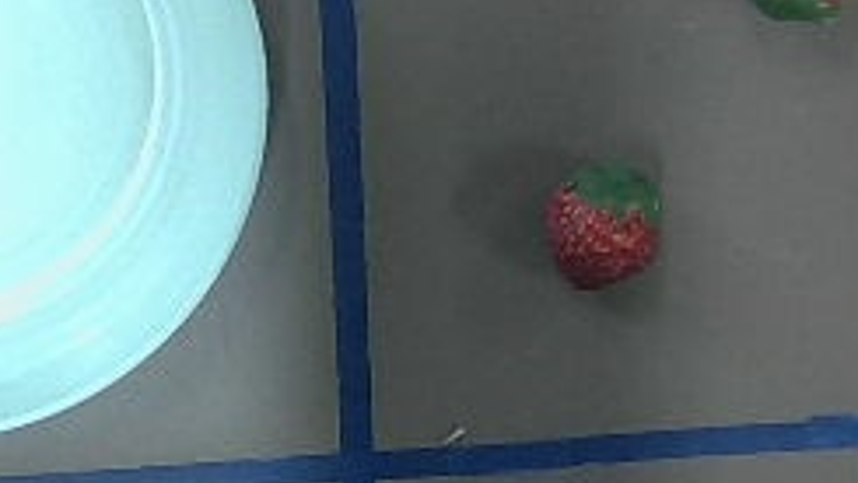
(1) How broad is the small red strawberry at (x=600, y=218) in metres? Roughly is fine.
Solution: 0.03
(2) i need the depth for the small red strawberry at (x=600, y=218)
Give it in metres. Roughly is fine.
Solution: 0.45
